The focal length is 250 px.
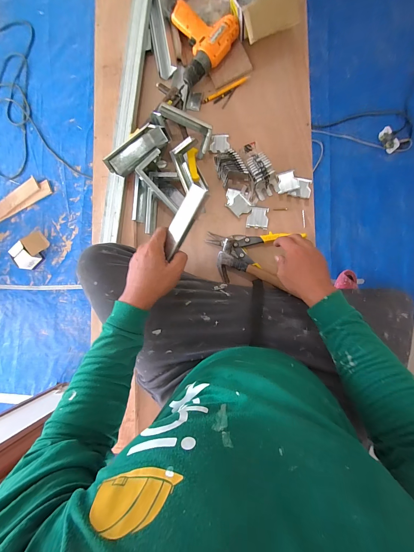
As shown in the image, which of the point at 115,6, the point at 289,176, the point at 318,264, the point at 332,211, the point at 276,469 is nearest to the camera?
the point at 276,469

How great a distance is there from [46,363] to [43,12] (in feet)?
7.125

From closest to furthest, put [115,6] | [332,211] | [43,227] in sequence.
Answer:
[115,6] → [332,211] → [43,227]

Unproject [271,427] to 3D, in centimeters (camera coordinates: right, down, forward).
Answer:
(6.6, 15.6, 25.6)

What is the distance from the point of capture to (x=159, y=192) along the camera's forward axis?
0.618 metres

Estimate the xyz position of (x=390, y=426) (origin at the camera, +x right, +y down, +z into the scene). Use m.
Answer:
(0.243, 0.200, 0.331)

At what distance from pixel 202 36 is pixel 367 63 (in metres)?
1.182

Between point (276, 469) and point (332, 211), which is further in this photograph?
point (332, 211)

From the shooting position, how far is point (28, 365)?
5.080 feet

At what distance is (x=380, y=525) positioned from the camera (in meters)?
0.174

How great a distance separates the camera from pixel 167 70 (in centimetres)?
70.5

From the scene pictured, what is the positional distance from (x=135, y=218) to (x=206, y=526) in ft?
2.045

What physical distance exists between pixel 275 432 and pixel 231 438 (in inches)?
1.98

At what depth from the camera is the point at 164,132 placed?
61.2 cm

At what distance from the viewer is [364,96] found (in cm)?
129.5

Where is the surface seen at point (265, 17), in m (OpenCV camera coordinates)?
(0.135, -0.594, 0.572)

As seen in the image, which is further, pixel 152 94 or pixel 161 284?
pixel 152 94

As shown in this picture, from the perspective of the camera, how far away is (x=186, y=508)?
0.567ft

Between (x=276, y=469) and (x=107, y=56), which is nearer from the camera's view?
(x=276, y=469)

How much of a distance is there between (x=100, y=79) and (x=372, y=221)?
1276 millimetres

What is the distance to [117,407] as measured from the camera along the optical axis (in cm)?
38.0

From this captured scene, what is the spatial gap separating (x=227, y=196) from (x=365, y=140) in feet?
3.529

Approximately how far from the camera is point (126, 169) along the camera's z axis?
25.08 inches
